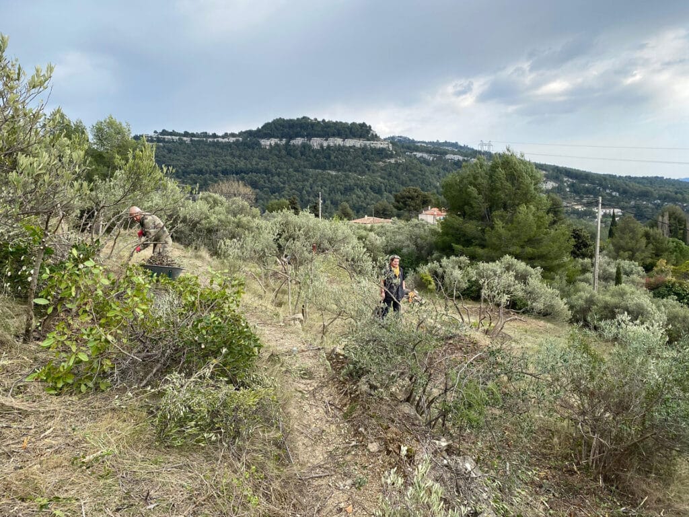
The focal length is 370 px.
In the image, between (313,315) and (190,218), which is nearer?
(313,315)

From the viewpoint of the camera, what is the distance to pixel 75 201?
361 cm

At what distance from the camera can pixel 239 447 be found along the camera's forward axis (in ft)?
8.43

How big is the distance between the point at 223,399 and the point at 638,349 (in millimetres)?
3526

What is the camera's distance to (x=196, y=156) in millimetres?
63719

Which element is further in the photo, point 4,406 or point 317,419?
point 317,419

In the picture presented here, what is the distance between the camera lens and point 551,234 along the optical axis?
1506cm

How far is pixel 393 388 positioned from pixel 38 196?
12.0ft

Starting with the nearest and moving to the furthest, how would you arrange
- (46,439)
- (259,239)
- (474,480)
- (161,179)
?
(46,439), (474,480), (161,179), (259,239)

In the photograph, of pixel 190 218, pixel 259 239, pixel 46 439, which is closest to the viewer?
pixel 46 439

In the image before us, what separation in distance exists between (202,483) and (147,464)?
354 mm

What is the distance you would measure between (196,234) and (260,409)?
38.8ft

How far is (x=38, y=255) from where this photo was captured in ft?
9.89

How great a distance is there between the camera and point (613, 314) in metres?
10.7

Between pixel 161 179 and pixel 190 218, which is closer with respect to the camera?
pixel 161 179

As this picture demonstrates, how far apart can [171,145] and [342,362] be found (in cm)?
7578

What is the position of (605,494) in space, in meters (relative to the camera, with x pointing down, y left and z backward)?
(2.01, -2.22, -3.17)

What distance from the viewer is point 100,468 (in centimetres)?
208

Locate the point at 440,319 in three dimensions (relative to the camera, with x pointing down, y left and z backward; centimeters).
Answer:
(68, -107, -414)

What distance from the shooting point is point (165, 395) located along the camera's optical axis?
2619mm

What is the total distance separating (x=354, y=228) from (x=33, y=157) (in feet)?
53.8

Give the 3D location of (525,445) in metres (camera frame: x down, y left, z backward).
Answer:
(1.74, -1.68, -3.45)

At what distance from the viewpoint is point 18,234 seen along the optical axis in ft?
11.5
